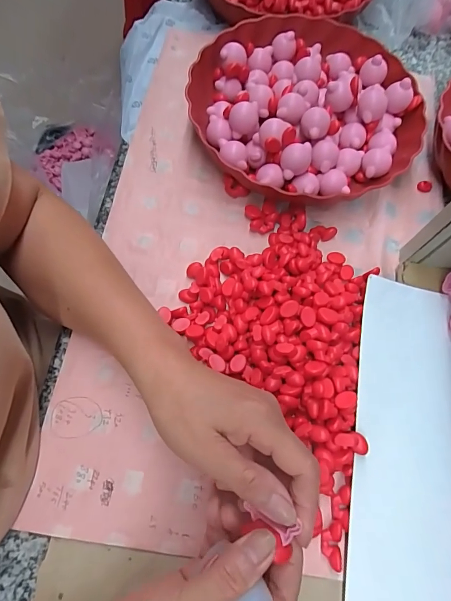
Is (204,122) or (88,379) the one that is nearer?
(88,379)

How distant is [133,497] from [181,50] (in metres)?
0.490

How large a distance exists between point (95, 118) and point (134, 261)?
0.971m

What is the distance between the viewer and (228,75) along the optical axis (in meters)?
0.390

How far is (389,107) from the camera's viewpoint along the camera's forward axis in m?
0.382

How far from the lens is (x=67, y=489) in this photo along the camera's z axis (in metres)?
0.279

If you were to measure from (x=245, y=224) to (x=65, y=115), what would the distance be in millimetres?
1078

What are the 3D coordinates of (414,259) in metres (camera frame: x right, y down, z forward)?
(0.179, -0.039, 0.342)

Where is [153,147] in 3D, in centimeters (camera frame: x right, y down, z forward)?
(-7.9, -16.6, 39.3)

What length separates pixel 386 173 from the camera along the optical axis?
373 millimetres

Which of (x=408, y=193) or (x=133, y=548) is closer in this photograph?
(x=133, y=548)

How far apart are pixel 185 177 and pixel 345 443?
29.5 centimetres

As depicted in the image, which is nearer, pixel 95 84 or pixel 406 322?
pixel 406 322

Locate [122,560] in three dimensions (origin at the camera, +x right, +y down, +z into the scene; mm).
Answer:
(-76, 191, 266)

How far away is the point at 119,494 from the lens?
27.9cm

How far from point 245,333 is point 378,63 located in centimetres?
33.2

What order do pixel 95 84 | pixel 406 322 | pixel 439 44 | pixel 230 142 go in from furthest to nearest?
pixel 95 84 > pixel 439 44 > pixel 230 142 > pixel 406 322

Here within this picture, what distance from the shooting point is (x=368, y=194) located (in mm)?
382

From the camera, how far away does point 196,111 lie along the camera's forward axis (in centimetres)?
36.9

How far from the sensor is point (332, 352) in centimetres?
29.3

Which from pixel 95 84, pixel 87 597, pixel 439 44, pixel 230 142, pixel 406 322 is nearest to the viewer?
pixel 87 597

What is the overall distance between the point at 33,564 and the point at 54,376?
0.135 m

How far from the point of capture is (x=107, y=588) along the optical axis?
0.259 meters
